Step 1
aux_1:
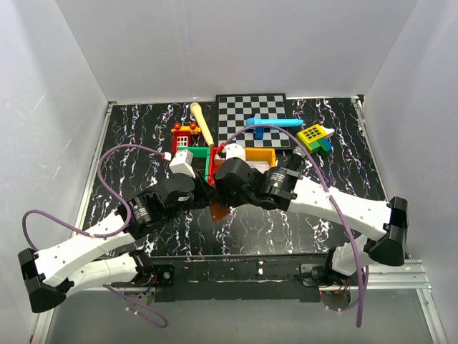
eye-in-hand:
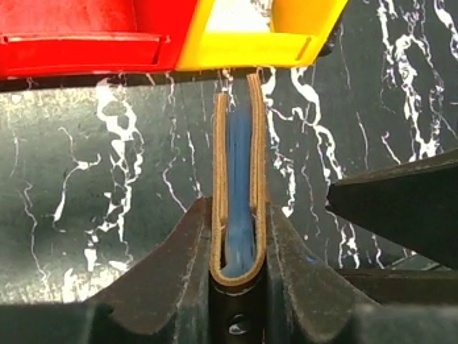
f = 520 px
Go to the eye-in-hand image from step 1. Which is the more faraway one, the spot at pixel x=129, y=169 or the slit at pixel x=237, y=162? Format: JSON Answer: {"value": "spot at pixel x=129, y=169"}
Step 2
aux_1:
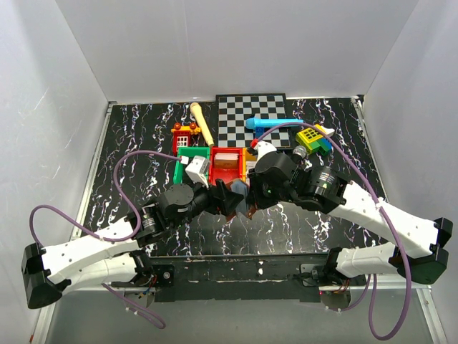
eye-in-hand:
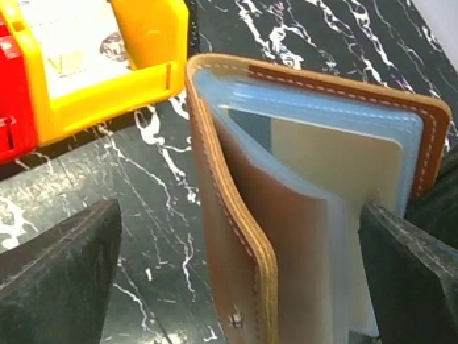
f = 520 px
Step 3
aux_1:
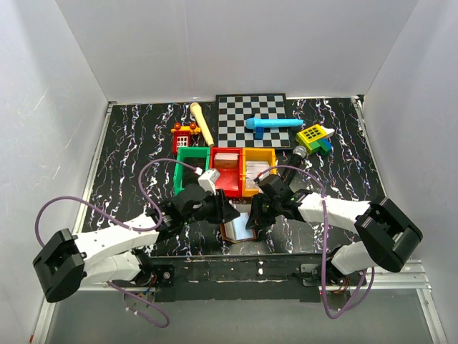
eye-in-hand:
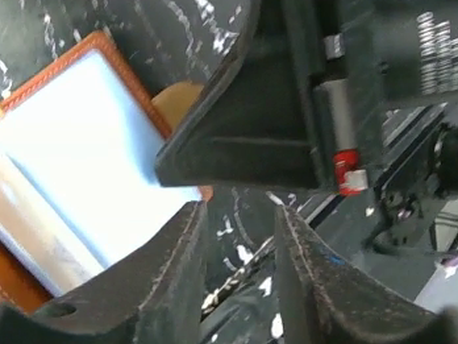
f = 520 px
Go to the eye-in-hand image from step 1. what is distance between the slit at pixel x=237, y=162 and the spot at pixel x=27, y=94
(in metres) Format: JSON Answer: {"value_m": 0.234}
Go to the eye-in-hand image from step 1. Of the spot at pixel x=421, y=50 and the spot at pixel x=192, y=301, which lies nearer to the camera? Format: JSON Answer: {"value": "spot at pixel x=192, y=301"}
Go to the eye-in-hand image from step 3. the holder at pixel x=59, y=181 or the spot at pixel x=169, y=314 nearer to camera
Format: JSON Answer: {"value": "spot at pixel x=169, y=314"}
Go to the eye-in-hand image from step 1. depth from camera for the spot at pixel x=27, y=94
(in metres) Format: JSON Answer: {"value_m": 0.321}
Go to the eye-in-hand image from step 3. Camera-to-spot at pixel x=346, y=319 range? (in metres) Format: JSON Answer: {"value_m": 0.068}
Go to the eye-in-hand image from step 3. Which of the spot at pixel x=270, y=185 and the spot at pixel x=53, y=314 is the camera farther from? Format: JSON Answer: {"value": "spot at pixel x=270, y=185"}
